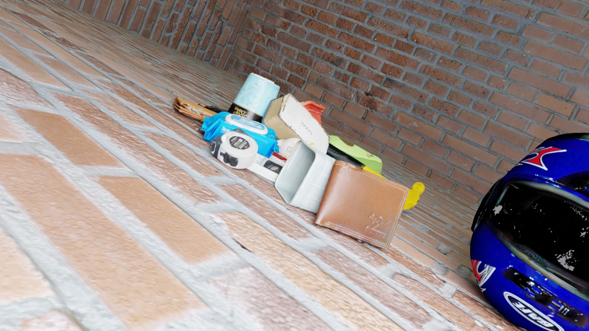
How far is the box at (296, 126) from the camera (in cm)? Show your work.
Endpoints: (272, 100), (325, 153)
Real size ≈ 17.4 cm
Size in pixels = √((325 − 272)² + (153 − 100)²) = 75 px
Focal length ≈ 420 px
Distance = focal length × real size / size in pixels = 420 × 17.4 / 75 = 97.4 cm
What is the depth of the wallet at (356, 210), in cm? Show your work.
Endpoints: (324, 190), (399, 217)
Real size ≈ 11.7 cm
Size in pixels = √((399 − 324)² + (217 − 190)²) = 80 px
Distance = focal length × real size / size in pixels = 420 × 11.7 / 80 = 61.4 cm
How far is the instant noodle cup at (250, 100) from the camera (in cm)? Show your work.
Endpoints: (266, 78), (244, 117)
Real size ≈ 10.7 cm
Size in pixels = √((266 − 244)² + (117 − 78)²) = 45 px
Distance = focal length × real size / size in pixels = 420 × 10.7 / 45 = 99.9 cm
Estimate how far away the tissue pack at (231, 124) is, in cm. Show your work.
Endpoints: (201, 126), (278, 147)
Real size ≈ 15.5 cm
Size in pixels = √((278 − 201)² + (147 − 126)²) = 80 px
Distance = focal length × real size / size in pixels = 420 × 15.5 / 80 = 81.4 cm
